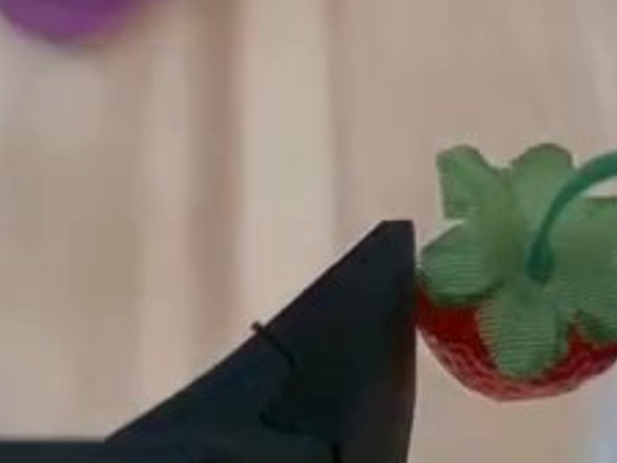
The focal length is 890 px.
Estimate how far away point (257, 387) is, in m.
0.07
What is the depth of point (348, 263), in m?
0.09
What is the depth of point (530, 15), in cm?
31.9
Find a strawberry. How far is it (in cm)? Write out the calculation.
Pixel: (530, 290)
Endpoints: (555, 147), (555, 392)
Apparent size = 392 - 147 = 245 px
True size ≈ 2.7 cm
Depth = focal length · true size / apparent size = 890 · 2.7 / 245 = 9.8 cm
